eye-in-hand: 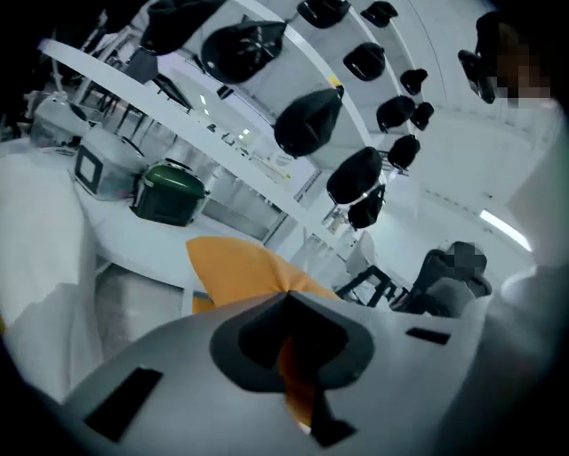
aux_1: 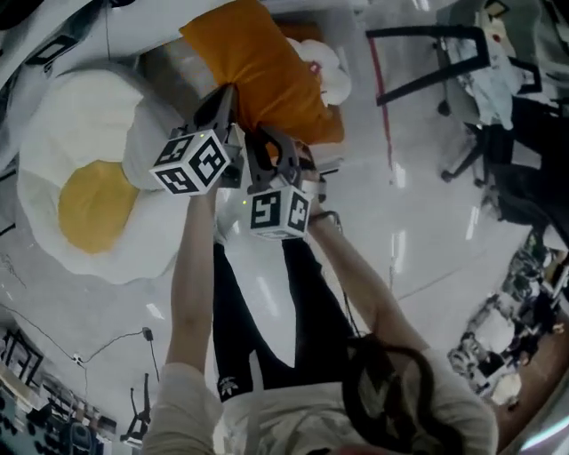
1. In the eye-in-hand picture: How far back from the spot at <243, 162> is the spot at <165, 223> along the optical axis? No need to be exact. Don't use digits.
Twenty-one centimetres.
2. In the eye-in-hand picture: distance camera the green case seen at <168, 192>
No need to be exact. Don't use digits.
Forty-six centimetres.
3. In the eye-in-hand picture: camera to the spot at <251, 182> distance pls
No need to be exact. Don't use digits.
Thirty-four centimetres.
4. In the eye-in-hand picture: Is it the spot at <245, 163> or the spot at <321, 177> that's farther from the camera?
The spot at <321, 177>.
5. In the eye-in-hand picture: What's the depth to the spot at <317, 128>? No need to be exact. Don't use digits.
Twenty-seven centimetres.
